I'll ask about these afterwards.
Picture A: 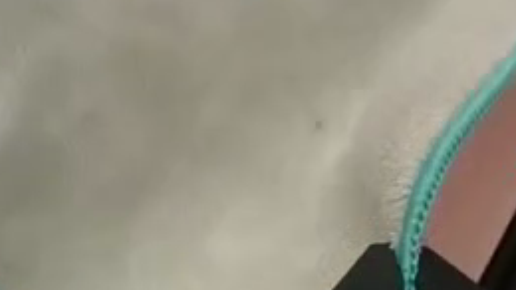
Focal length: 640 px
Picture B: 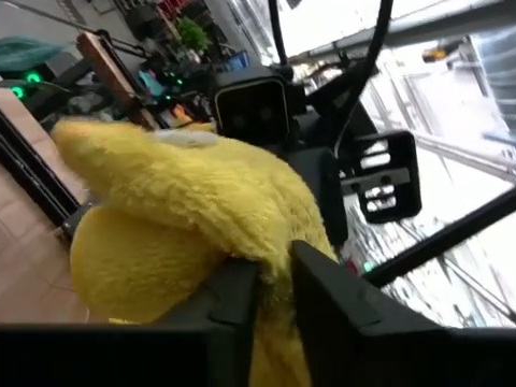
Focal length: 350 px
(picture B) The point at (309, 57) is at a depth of 3.837 m.
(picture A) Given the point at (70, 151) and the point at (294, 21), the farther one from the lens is the point at (294, 21).
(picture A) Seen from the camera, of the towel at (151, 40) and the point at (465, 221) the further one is the point at (465, 221).
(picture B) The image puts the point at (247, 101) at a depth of 0.228 m.
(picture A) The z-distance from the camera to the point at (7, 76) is 0.206 m.
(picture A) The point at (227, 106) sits 0.235 m from the camera.
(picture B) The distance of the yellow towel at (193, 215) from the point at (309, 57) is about 4.074 m.
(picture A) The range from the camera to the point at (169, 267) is 0.220 m.
